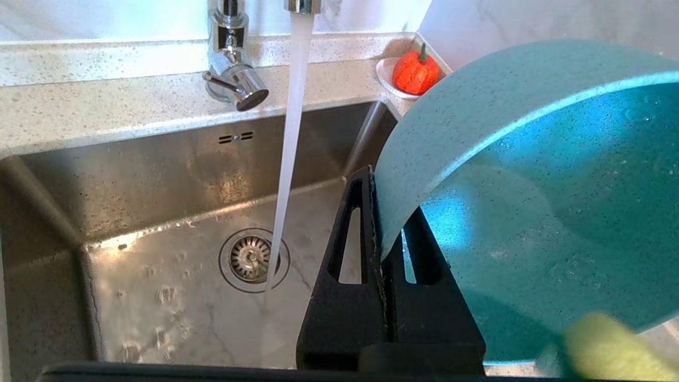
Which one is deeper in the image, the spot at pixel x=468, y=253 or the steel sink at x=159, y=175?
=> The steel sink at x=159, y=175
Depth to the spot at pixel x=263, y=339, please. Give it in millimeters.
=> 527 millimeters
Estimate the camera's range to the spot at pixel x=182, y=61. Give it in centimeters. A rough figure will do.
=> 48 centimeters
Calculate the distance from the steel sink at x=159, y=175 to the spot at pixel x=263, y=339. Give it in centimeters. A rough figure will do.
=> 29 centimeters
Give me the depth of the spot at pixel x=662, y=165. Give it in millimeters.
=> 127 millimeters
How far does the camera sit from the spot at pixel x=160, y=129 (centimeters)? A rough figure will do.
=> 44 centimeters
